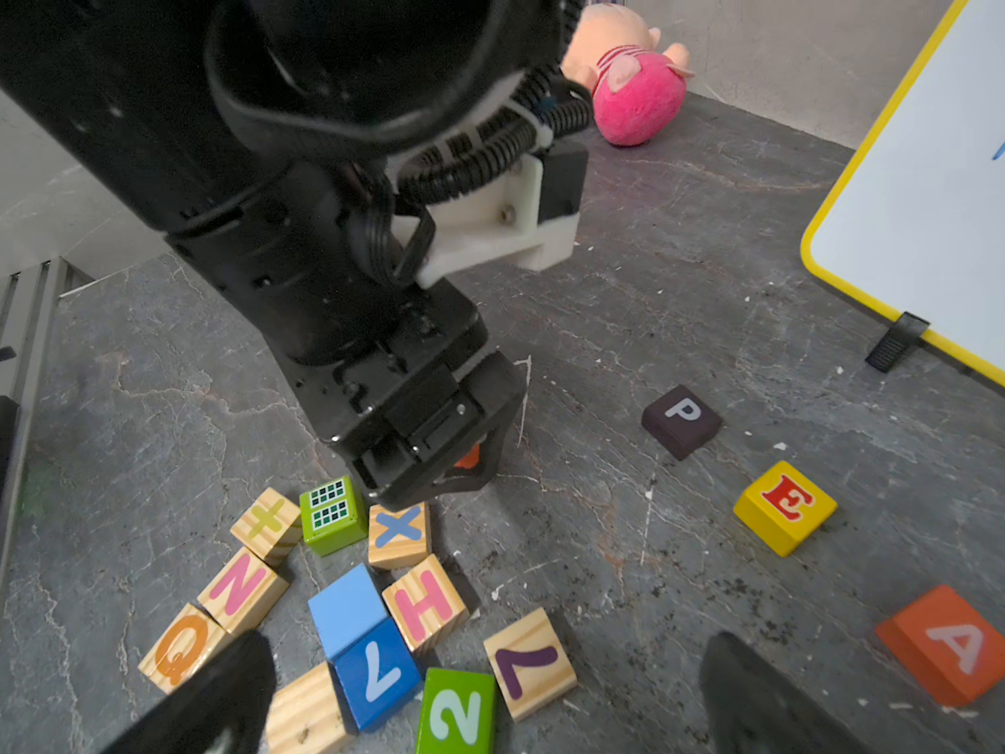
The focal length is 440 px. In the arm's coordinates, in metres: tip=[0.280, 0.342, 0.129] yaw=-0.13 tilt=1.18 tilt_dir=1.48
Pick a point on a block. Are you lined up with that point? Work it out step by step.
Block: at (949, 645)
Going straight down, the gripper lands at: (524, 725)
Gap right in the image ~ 0.165 m
Gap up in the image ~ 0.022 m
Image right, in the arm's axes = (cos(yaw), sin(yaw)) = (cos(-0.13), sin(-0.13)) = (0.992, -0.130)
Image up, in the arm's axes = (-sin(yaw), cos(yaw)) = (0.130, 0.992)
Move = gap right * image right + gap up * image up = 0.165 * (0.992, -0.130) + 0.022 * (0.130, 0.992) = (0.167, 0.000) m
Target = tip + move = (0.280, 0.342) + (0.167, 0.000) = (0.447, 0.342) m
Length of the move = sqrt(0.167**2 + 0.000**2) = 0.167 m
Lined up (within 0.02 m)? 0.167 >= 0.02, so no
